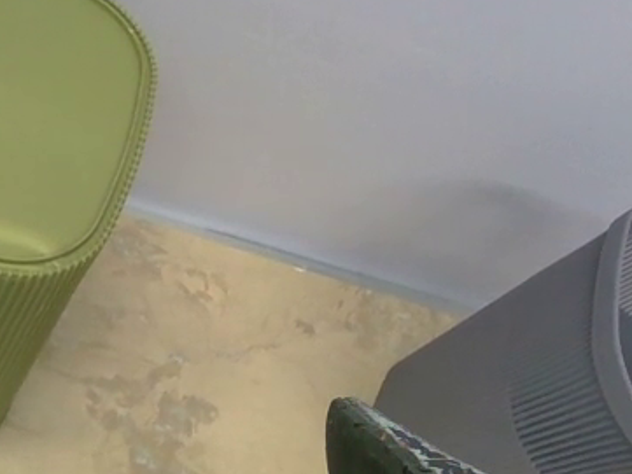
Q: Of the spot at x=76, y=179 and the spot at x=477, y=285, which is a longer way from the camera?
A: the spot at x=477, y=285
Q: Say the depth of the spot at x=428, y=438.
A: 69.3 centimetres
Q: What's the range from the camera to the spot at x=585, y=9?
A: 60.2 centimetres
